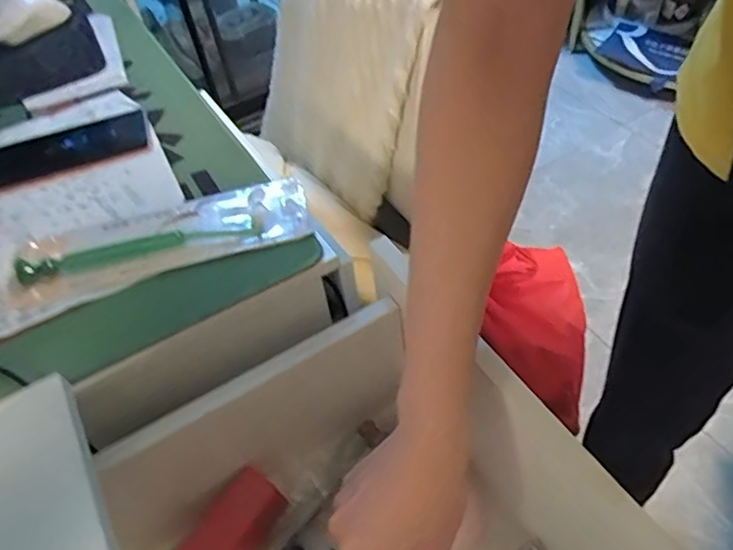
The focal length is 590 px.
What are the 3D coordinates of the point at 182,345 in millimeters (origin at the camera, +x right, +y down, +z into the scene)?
(-129, 49, 413)

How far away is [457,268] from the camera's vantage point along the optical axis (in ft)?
1.062

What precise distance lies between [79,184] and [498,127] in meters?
0.399

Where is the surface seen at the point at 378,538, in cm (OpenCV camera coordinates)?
(0.7, 14.5, 32.5)

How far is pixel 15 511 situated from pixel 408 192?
50.0cm

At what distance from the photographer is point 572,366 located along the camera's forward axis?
0.824 metres

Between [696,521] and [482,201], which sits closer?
[482,201]

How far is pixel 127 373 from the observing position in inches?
15.84

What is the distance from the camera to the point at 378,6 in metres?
0.595

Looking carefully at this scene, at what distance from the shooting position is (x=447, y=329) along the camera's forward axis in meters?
0.330

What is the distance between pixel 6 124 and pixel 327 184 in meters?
0.369

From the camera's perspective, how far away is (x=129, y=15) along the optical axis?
81.6cm

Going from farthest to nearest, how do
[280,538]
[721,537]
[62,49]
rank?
1. [721,537]
2. [62,49]
3. [280,538]

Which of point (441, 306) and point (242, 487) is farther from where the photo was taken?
point (242, 487)

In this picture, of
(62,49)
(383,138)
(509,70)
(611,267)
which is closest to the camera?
(509,70)

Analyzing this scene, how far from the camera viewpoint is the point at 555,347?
82.0 cm

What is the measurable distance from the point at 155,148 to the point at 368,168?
25.2 centimetres

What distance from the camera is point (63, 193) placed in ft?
1.750

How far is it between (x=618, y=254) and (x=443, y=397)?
4.624 ft

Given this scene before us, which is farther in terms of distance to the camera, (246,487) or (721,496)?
(721,496)

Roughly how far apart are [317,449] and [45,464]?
0.219m

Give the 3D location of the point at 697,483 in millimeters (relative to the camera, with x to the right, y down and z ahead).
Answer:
(599, 378, 1057)

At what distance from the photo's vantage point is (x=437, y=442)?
1.093 ft
